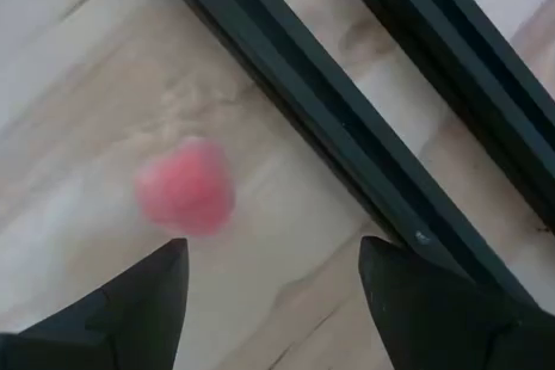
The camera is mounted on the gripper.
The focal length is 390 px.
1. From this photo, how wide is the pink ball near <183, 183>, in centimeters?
About 3.5 cm.
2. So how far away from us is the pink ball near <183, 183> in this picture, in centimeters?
14.5 cm from the camera.
